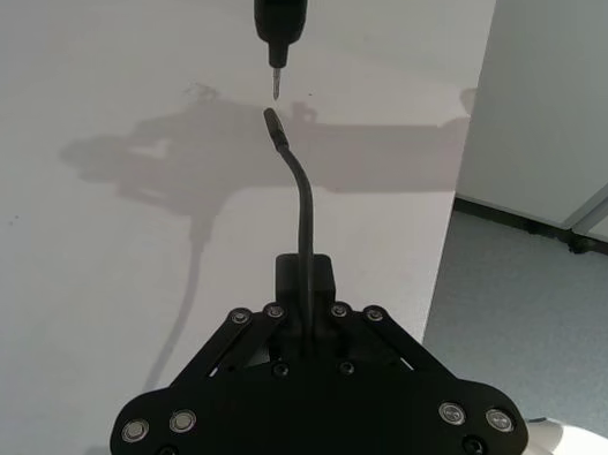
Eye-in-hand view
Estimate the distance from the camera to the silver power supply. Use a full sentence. This image doesn't seem to have a silver power supply in it.
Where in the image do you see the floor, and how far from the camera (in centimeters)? (543, 304), 123.4 cm
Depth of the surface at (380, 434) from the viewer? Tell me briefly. Looks like 10.3 cm.
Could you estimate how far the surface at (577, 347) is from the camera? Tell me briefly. Around 118.1 cm.
